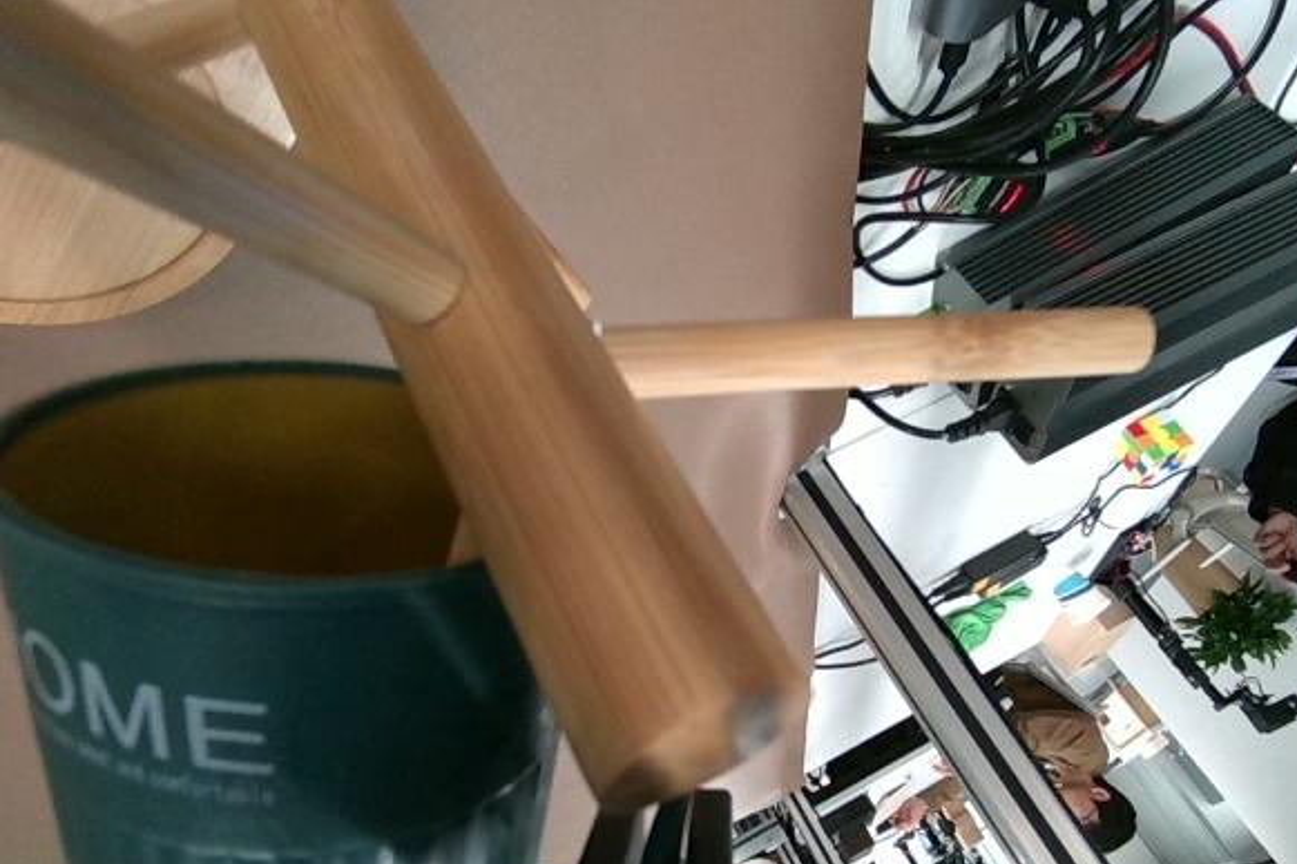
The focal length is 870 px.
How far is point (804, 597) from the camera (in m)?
0.908
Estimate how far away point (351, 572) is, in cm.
15.3
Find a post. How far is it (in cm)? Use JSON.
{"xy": [536, 512], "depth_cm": 8.9}
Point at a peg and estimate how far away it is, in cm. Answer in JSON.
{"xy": [894, 351], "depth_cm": 14.8}
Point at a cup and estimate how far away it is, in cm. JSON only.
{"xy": [246, 713], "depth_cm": 10.1}
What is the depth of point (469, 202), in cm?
10.9
